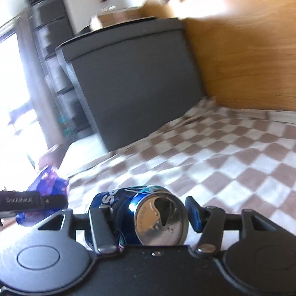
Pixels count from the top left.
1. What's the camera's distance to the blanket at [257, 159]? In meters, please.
0.221 m.
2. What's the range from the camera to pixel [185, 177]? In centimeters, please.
26.3 cm.
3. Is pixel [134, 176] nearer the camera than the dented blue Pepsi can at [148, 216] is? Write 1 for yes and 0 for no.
0
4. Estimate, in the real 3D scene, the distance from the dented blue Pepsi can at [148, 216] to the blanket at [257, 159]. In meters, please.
0.204 m.
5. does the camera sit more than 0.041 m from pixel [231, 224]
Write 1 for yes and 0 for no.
1
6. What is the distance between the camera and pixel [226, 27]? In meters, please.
0.302 m.
